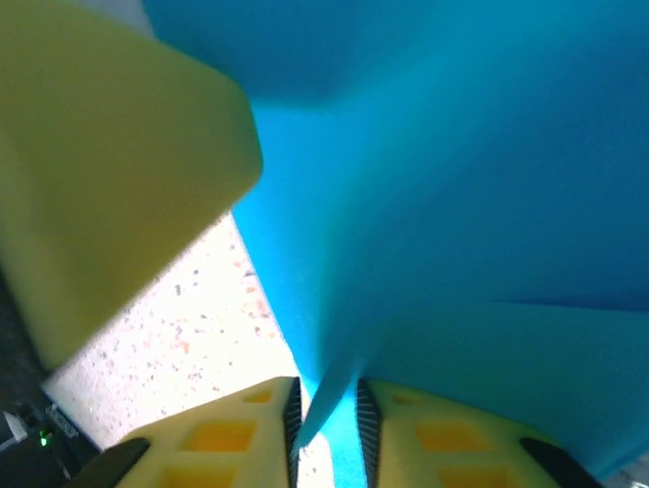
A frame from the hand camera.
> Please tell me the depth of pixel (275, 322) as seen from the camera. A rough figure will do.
4 in.
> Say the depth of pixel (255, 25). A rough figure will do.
3 in.
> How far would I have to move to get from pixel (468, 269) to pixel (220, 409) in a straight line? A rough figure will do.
2 in.
